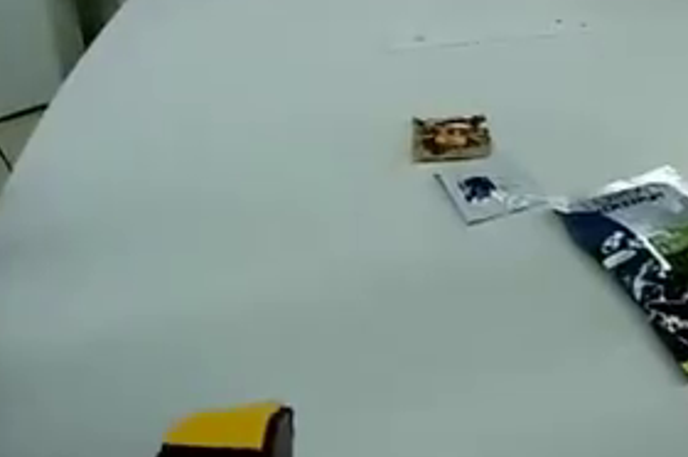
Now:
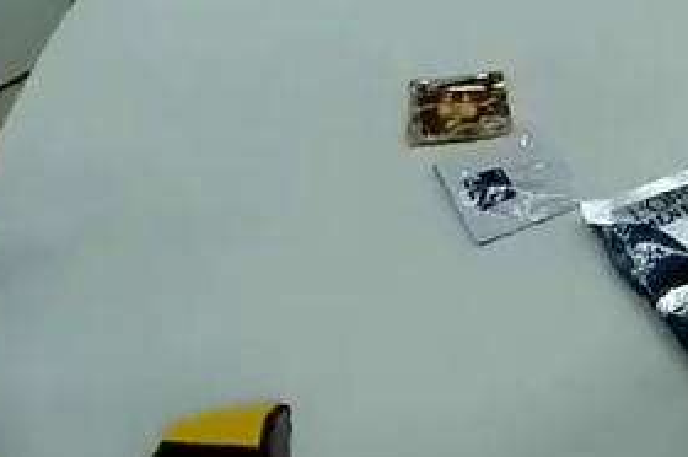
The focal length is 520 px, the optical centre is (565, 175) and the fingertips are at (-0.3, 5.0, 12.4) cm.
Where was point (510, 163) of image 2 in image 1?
[492, 174]
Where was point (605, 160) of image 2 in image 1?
[564, 175]
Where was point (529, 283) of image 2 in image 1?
[507, 253]
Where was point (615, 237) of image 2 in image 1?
[573, 220]
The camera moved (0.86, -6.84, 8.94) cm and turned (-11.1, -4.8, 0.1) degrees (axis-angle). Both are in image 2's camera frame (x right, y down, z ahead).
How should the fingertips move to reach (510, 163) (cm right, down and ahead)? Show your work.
In image 1: (492, 174)
Lens distortion: small
Without the rotation = (492, 174) rotated by (11.1, 4.8, -0.1) degrees = (535, 72)
Parallax in y = 72 − 163 = -91 px
Pixels from centre = 72 − 175 = -103 px
Depth = (focal length × move down − pixels from centre × move ahead) / parallax = (520 × (-6.84) − (-103) × 8.94) / (-91) = (-3556.8 − (-920.82)) / (-91) = -2635.98 / (-91) = 29.0 cm
Right of the camera = (x − centre x) × depth / focal length = (510 − 565) × 29.0 / 520 = -3.1 cm
Down from the camera = (y − centre y) × depth / focal length = (163 − 175) × 29.0 / 520 = -0.7 cm
Offset = (right, down, depth) − fingertips = (-3.1, -0.7, 29.0) − (-0.3, 5.0, 12.4) = (-2.8, -5.7, 16.6) cm
Between the fingers? no
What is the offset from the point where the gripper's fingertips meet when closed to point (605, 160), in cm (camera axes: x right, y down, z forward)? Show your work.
In image 1: (564, 175)
Lens distortion: small
Without the rotation = (564, 175) rotated by (11.1, 4.8, -0.1) degrees = (608, 73)
Parallax in y = 73 − 160 = -87 px
Pixels from centre = 73 − 175 = -102 px
Depth = (focal length × move down − pixels from centre × move ahead) / parallax = (520 × (-6.84) − (-102) × 8.94) / (-87) = (-3556.8 − (-911.88)) / (-87) = -2644.92 / (-87) = 30.4 cm
Right of the camera = (x − centre x) × depth / focal length = (605 − 565) × 30.4 / 520 = 2.3 cm
Down from the camera = (y − centre y) × depth / focal length = (160 − 175) × 30.4 / 520 = -0.9 cm
Offset = (right, down, depth) − fingertips = (2.3, -0.9, 30.4) − (-0.3, 5.0, 12.4) = (2.6, -5.9, 18.0) cm
Between the fingers? no
